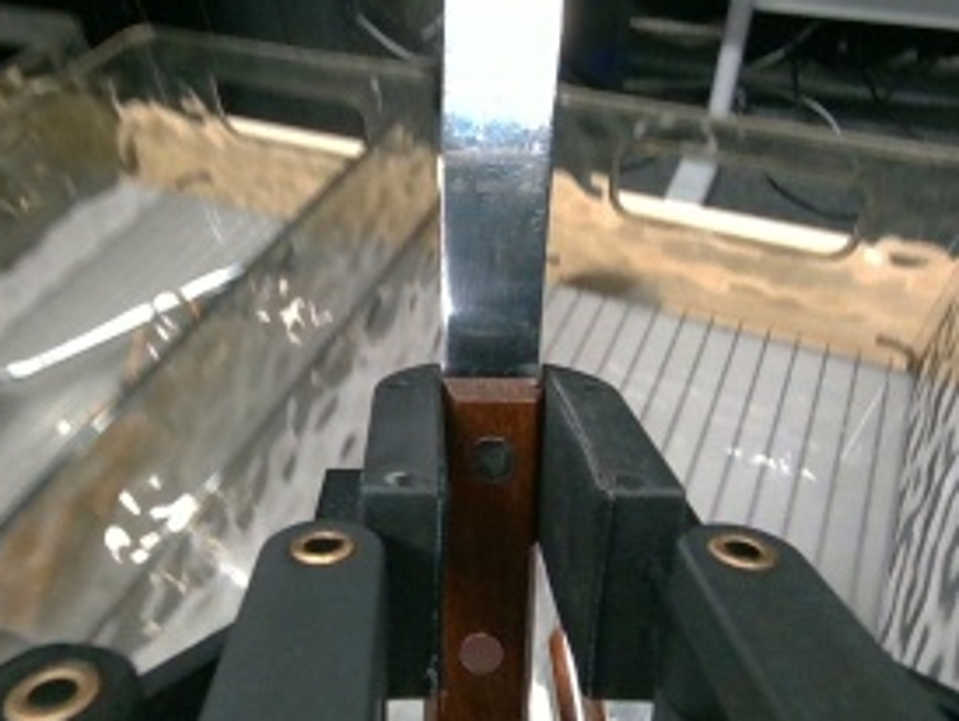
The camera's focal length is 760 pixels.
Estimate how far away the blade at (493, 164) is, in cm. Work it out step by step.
Actual size ≈ 1.2 cm
Edges: (441, 163), (546, 165)
Size in pixels = √((546 − 441)² + (165 − 163)²) = 105 px
Distance = focal length × actual size / size in pixels = 760 × 1.2 / 105 = 8.7 cm
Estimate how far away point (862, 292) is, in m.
0.261
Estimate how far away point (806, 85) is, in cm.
157.4
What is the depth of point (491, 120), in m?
0.086
